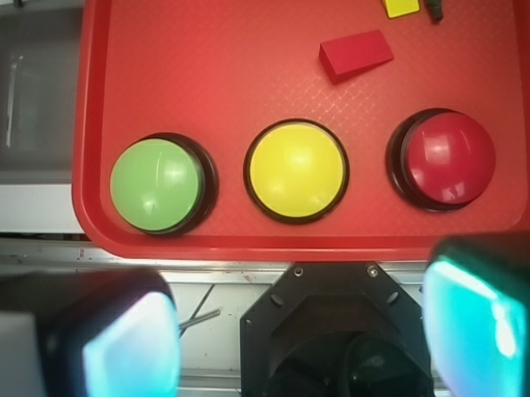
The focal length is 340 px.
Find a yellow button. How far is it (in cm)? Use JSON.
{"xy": [296, 169], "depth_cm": 25.6}
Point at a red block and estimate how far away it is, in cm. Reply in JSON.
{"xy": [354, 53], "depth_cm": 28.2}
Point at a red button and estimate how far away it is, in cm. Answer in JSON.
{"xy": [443, 160], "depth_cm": 25.6}
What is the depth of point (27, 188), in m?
0.291
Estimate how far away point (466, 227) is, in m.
0.290
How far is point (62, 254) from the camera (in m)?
0.286
